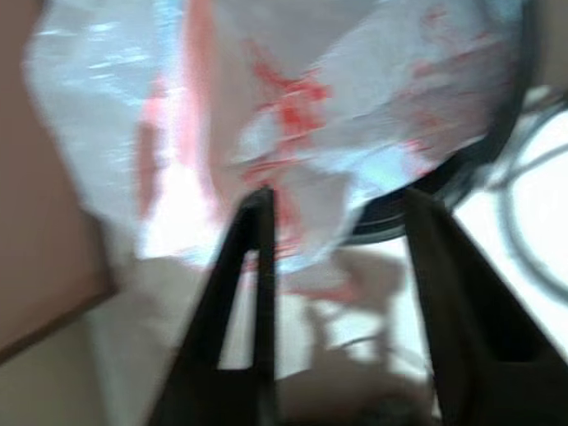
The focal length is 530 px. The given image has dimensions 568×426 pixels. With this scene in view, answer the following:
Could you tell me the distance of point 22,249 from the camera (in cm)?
78.6

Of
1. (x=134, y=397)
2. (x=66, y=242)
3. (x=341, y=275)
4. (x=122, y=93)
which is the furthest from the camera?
(x=134, y=397)

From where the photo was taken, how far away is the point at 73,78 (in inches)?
22.07

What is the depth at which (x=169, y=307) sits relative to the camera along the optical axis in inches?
35.70

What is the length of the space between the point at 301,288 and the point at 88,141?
1.024 ft

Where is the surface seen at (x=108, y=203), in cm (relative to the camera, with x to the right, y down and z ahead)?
(-22.1, -1.1, 67.8)

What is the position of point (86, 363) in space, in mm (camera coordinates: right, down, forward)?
(-373, 284, 1010)

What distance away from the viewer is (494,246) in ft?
1.932

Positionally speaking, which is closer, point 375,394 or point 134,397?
point 375,394

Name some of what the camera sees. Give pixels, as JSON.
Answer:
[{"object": "full trash bag", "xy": [333, 75]}]

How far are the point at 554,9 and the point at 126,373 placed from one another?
93.0cm

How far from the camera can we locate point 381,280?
67.8 centimetres

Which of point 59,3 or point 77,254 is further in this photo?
point 77,254

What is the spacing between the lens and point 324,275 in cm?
66.5

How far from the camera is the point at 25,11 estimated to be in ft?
2.415

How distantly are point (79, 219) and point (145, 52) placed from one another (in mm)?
399

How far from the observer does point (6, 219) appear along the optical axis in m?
0.757

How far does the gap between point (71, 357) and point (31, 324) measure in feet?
0.609
